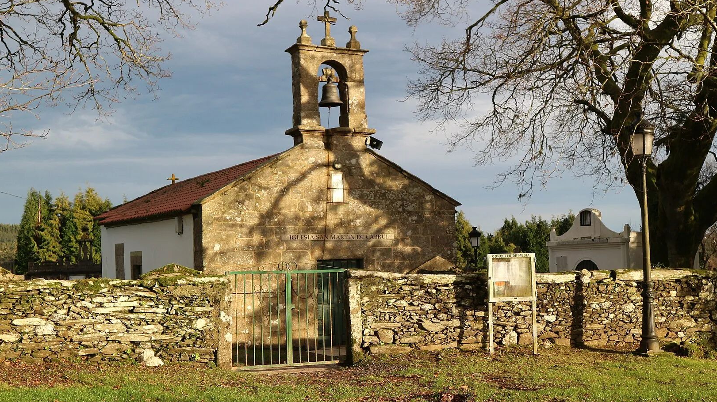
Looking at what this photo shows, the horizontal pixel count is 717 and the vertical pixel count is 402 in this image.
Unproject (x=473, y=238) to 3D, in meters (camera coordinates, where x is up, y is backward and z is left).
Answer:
(-1.30, -23.05, -3.97)

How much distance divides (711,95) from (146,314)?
12.7m

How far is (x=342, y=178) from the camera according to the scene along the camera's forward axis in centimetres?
1554

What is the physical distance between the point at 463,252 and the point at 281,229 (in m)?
21.2

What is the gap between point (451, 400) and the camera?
323 inches

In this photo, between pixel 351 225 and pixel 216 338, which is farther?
pixel 351 225

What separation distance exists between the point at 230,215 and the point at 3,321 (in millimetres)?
5655

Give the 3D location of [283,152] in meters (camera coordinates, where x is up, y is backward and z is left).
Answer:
(1.09, -14.96, 1.69)

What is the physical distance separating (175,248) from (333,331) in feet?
14.5

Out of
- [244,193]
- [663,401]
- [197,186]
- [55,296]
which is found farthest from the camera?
[197,186]

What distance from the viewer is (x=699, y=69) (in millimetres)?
12572

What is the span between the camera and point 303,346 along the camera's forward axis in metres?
14.6

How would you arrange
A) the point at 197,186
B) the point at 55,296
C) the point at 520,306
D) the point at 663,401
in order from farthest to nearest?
the point at 197,186 > the point at 520,306 > the point at 55,296 > the point at 663,401

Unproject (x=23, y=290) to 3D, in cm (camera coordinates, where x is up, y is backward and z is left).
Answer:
(-131, -966, 492)

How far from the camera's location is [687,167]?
48.6 ft

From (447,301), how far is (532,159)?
444 centimetres

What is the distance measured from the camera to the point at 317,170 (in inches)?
602

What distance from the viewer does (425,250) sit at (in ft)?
53.6

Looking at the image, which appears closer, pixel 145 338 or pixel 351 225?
pixel 145 338

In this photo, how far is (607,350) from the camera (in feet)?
39.9

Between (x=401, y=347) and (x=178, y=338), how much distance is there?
376cm

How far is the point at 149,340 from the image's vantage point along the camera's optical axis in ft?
33.8

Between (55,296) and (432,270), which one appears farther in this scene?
(432,270)
